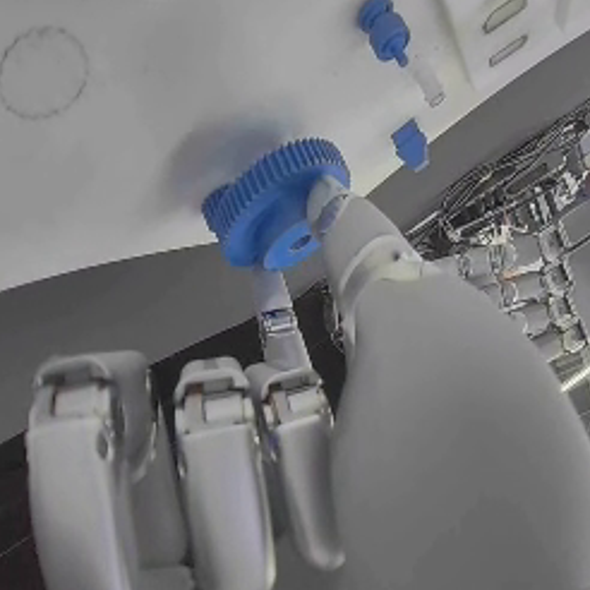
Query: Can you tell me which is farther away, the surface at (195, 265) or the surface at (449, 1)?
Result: The surface at (195, 265)
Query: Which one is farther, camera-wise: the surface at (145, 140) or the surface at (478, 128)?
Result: The surface at (478, 128)
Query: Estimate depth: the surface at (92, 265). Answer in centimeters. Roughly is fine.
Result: 14 centimetres
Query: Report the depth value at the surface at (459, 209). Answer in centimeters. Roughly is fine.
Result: 57 centimetres
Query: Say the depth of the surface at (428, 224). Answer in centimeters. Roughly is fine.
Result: 65 centimetres
